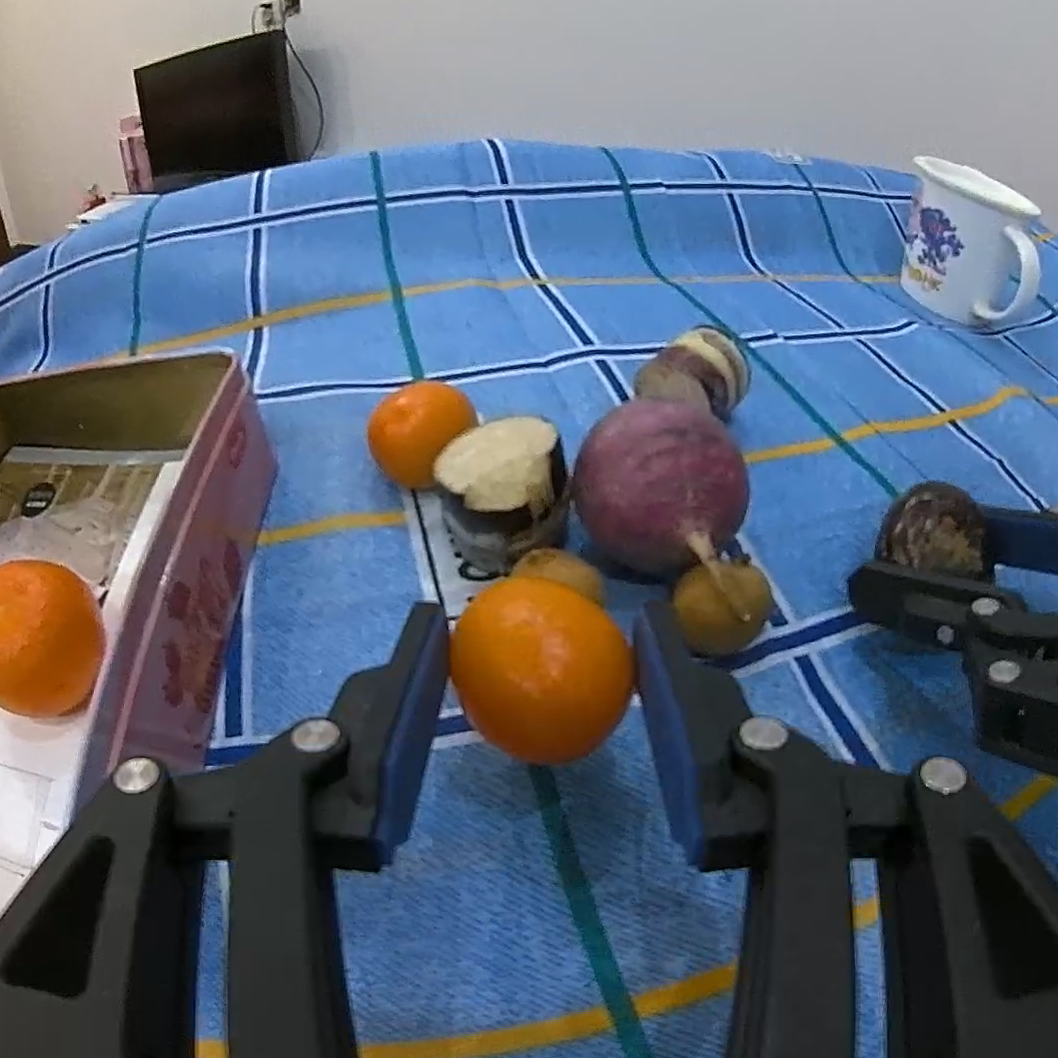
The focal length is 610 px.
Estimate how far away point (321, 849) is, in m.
0.061
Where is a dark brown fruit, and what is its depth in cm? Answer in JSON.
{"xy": [933, 529], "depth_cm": 14.8}
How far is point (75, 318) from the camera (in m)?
0.288
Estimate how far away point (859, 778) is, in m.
0.070
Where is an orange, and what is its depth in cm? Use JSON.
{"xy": [544, 668], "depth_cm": 10.7}
